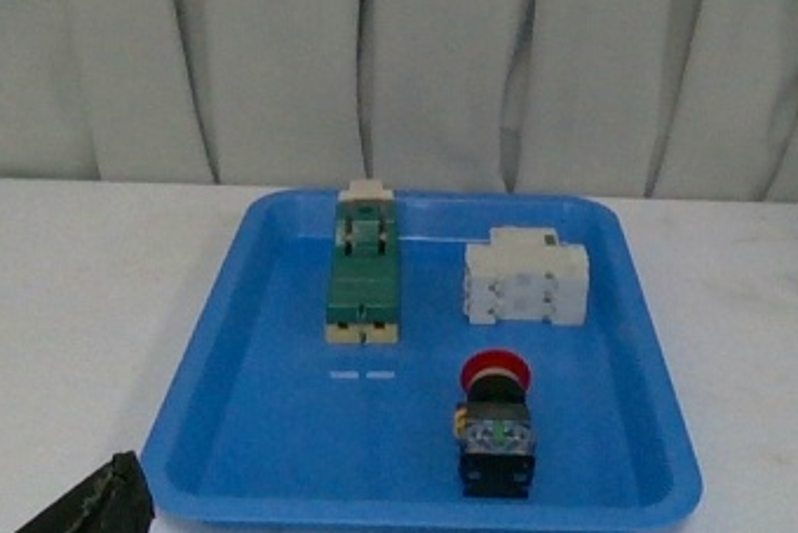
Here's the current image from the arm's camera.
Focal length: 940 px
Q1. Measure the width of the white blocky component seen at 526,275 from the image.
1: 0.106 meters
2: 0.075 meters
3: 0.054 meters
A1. 2

